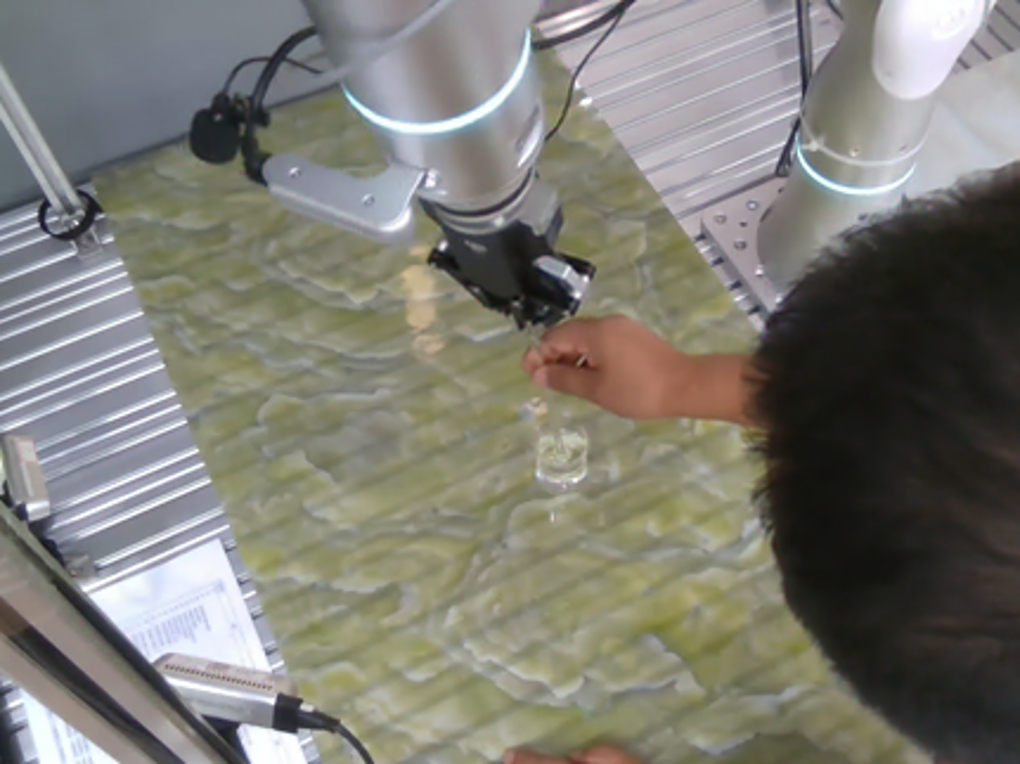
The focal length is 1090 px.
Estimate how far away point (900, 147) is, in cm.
106.8
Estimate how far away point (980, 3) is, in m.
0.936
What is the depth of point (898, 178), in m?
1.114
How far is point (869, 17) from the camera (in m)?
0.935
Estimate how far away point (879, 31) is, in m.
0.935
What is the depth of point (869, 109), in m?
1.022
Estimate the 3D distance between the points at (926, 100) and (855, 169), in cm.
9.5
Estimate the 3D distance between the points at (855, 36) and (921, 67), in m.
0.065
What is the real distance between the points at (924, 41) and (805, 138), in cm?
18.6
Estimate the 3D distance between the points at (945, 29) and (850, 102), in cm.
11.2
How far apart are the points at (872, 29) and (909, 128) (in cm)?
13.7
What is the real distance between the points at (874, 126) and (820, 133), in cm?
6.2
